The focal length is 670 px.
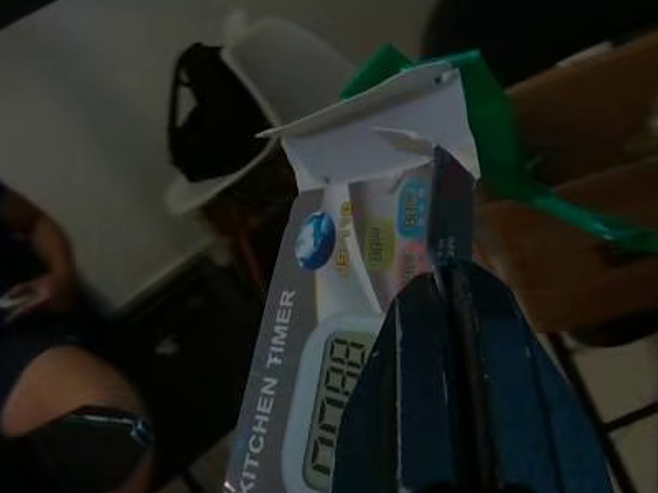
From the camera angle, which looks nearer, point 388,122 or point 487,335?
point 487,335

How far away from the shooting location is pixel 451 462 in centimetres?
7.1

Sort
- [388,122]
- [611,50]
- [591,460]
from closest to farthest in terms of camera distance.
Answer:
[591,460], [388,122], [611,50]

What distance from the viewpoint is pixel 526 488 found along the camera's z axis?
0.223ft

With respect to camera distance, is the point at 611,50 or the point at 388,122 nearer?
the point at 388,122

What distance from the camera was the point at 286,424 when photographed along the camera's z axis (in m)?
0.155

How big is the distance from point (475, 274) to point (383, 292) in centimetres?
4.6

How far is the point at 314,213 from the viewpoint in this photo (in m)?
0.173

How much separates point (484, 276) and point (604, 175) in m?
0.488

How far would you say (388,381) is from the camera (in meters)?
0.082

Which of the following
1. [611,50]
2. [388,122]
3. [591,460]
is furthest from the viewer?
[611,50]

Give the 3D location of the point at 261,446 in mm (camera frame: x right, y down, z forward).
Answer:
(-15, 44, 158)

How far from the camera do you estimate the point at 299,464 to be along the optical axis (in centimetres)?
14.8

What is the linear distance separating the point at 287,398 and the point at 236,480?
0.070ft

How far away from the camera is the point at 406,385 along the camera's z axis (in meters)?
0.080

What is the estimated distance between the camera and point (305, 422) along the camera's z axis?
0.495 ft

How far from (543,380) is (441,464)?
0.054 ft

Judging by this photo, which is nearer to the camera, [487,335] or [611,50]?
[487,335]

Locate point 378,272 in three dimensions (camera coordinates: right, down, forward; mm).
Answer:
(11, 6, 147)

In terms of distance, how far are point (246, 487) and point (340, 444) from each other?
0.082m

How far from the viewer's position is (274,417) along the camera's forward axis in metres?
0.158

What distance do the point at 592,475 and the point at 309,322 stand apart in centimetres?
9.6

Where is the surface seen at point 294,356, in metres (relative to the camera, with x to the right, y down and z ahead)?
(-0.008, 0.025, 0.161)
